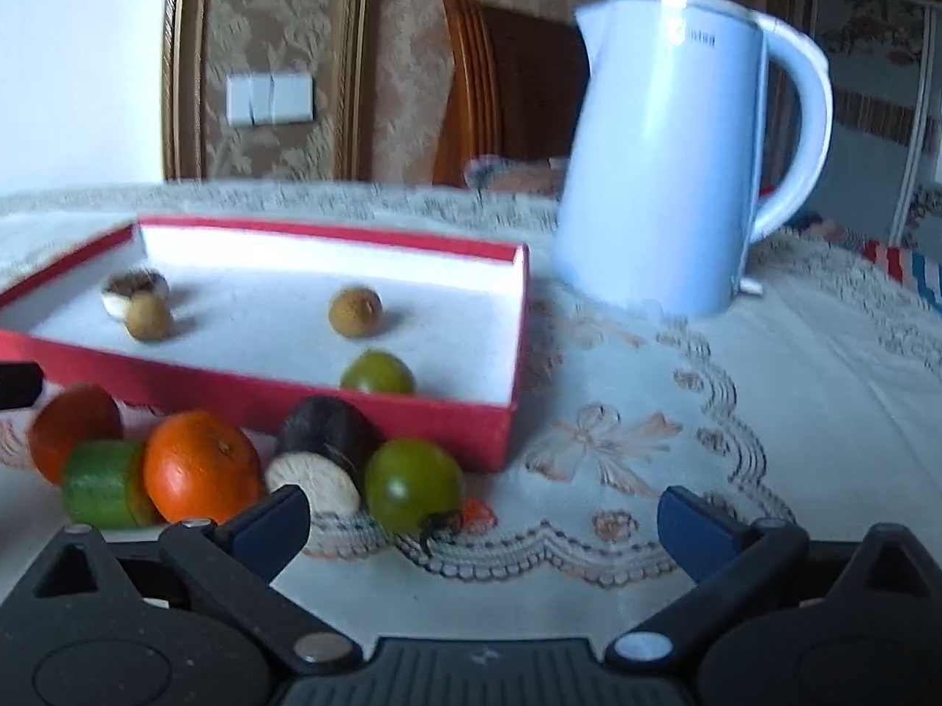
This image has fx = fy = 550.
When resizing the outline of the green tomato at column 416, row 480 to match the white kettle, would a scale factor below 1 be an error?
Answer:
yes
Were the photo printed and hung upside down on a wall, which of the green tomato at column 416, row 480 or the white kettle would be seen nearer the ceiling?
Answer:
the green tomato
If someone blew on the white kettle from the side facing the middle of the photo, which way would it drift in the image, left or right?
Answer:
right
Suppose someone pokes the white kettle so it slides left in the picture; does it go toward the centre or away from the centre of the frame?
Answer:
toward the centre
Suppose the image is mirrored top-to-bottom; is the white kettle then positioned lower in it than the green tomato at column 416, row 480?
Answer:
yes
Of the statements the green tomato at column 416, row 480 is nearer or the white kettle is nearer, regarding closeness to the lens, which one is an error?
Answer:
the white kettle is nearer
